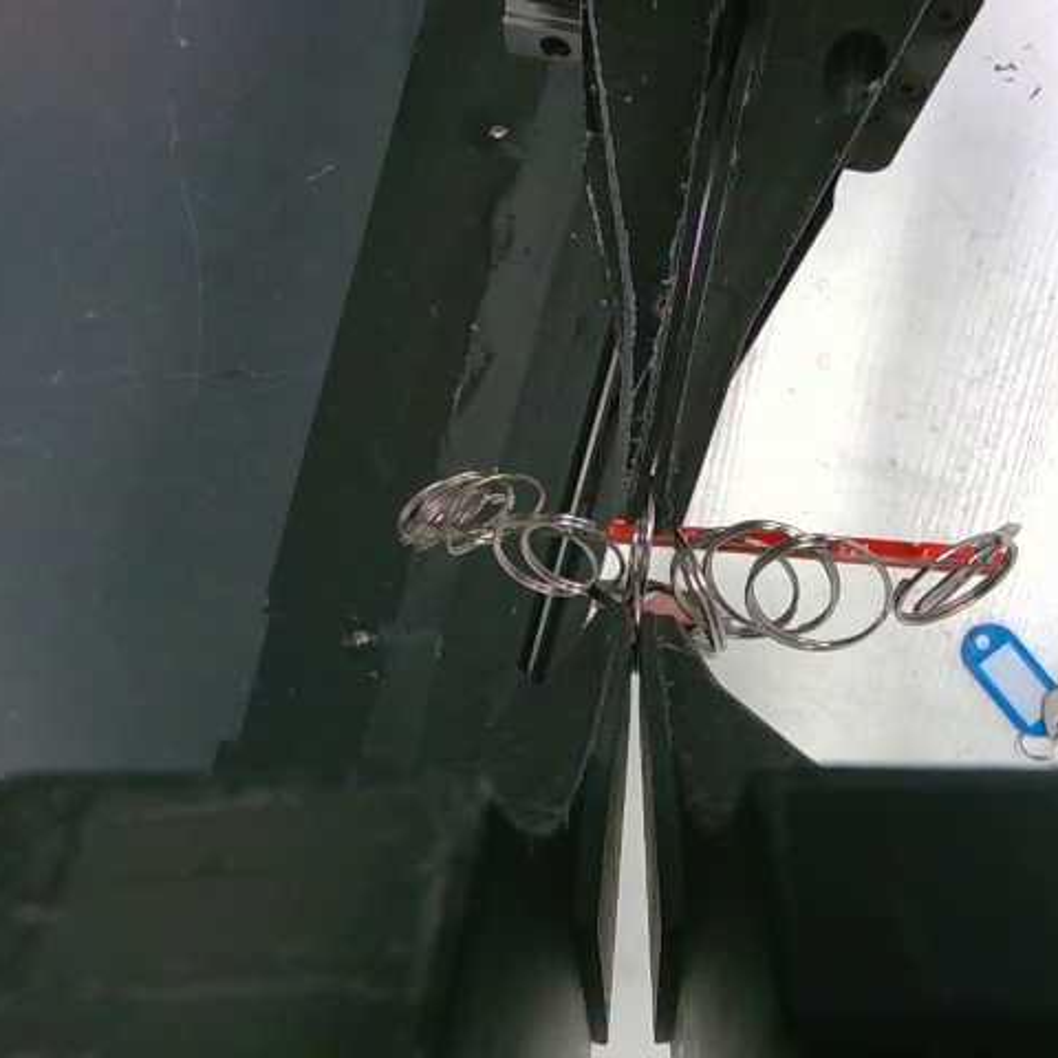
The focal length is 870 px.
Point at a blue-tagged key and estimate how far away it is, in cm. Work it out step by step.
Position in the image: (997, 660)
Opposite edges: (971, 628), (1042, 713)
Size in pixels = sqrt((1042 - 971)**2 + (713 - 628)**2) = 111 px
Physical size ~ 4.1 cm
Distance = focal length * physical size / size in pixels = 870 * 4.1 / 111 = 32.1 cm
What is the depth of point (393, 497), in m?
0.402
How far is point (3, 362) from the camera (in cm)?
45.9
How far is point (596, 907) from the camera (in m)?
0.090
